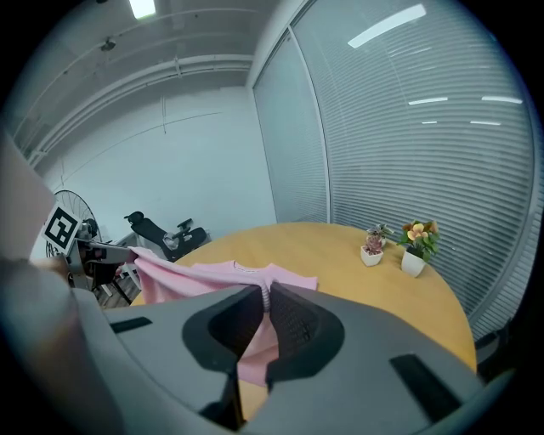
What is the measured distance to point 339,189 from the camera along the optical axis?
814 millimetres

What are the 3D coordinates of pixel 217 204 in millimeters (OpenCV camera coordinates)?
(-760, -221, 1819)

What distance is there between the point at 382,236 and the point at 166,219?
235.1cm

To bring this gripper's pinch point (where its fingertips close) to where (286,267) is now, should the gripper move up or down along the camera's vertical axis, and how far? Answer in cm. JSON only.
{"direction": "down", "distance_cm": 10.1}

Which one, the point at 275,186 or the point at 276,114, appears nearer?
the point at 276,114

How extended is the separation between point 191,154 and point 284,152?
1298 mm

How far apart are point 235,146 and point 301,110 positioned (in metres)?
1.11

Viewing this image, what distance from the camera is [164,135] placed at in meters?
1.35

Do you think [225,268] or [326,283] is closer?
[326,283]

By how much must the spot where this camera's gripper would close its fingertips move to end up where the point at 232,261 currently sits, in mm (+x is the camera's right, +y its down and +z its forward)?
(-126, 103, 347)

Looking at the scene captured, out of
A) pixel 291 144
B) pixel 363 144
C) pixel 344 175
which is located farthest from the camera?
pixel 291 144

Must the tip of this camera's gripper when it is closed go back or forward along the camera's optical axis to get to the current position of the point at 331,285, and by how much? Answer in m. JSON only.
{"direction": "forward", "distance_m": 0.188}

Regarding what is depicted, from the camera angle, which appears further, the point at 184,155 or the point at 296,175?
the point at 184,155

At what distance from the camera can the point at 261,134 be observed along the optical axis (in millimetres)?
1650

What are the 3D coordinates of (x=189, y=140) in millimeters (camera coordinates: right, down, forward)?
(-1113, -1116, 1486)

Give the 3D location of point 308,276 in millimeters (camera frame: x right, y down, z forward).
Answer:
(113, 164, 340)

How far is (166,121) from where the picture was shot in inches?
51.25

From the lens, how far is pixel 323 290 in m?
0.29

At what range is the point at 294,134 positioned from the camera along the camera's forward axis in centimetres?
103.1

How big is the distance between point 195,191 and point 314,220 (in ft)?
5.35

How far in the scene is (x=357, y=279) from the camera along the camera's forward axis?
28.6 centimetres

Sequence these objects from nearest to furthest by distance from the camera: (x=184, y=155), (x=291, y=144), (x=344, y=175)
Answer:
1. (x=344, y=175)
2. (x=291, y=144)
3. (x=184, y=155)

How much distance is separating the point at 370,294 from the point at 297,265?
0.22 metres

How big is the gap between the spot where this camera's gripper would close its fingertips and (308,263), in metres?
0.33

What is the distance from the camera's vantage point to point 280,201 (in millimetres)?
1716

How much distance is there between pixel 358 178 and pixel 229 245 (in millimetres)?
809

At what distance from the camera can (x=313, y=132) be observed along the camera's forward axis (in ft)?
2.73
